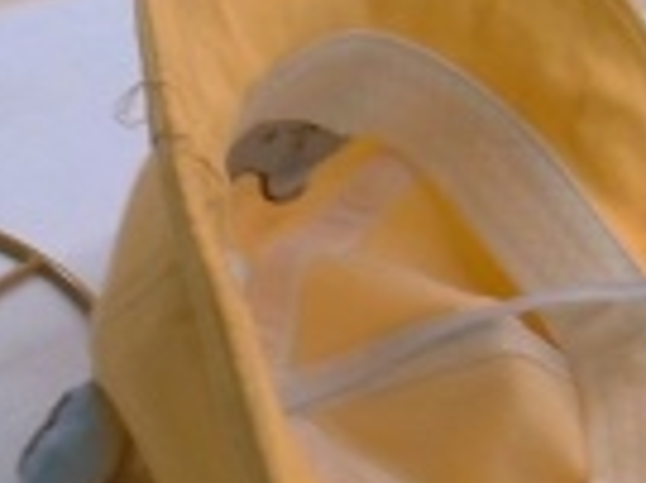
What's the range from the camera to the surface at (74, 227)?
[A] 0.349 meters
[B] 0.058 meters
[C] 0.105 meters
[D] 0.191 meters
A
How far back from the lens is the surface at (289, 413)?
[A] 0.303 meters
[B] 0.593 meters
A
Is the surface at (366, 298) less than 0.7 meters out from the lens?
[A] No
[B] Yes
B
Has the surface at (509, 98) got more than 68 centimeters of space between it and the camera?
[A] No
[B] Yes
A
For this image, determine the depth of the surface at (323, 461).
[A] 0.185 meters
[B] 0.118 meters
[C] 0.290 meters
C
